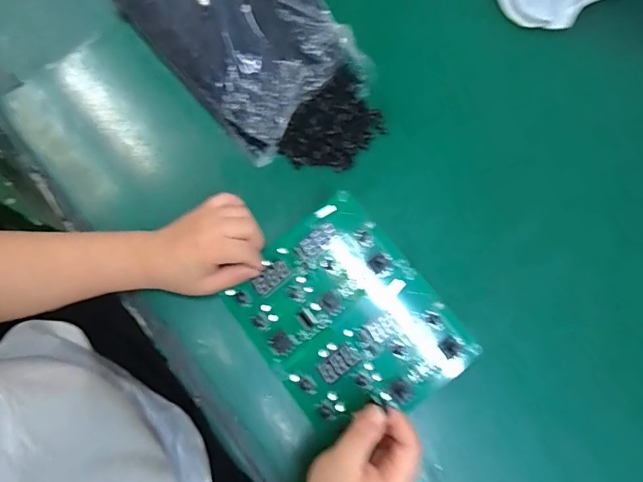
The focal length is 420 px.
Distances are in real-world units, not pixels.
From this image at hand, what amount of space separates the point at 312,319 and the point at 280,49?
0.953 ft

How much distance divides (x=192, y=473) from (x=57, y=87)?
0.450 metres

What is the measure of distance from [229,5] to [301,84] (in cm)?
11.8

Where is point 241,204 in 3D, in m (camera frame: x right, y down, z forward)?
(-0.080, -0.036, 0.409)

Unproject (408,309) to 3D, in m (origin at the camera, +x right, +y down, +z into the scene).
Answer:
(0.082, 0.066, 0.415)

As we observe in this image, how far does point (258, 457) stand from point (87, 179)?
0.331 metres

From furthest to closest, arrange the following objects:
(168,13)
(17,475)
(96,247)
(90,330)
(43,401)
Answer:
(90,330), (168,13), (96,247), (43,401), (17,475)

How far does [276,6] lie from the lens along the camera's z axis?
0.435m

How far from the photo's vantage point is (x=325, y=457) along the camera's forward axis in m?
0.340

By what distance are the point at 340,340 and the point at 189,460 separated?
20.7cm

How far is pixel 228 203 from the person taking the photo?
40.3 cm

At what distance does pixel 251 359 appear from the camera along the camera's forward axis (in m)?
0.407

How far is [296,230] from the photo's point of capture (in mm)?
428

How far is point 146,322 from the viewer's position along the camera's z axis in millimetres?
415

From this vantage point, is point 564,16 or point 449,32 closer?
point 564,16

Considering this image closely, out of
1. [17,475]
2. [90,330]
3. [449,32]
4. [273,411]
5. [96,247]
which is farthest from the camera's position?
[449,32]

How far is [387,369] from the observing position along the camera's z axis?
404 mm

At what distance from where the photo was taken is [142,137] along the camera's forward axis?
1.494 ft

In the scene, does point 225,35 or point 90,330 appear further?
point 90,330

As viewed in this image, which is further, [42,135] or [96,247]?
[42,135]

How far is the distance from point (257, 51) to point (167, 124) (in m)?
0.130

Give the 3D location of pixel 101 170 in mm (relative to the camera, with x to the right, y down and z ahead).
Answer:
(-240, -76, 438)

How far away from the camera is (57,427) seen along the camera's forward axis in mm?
256
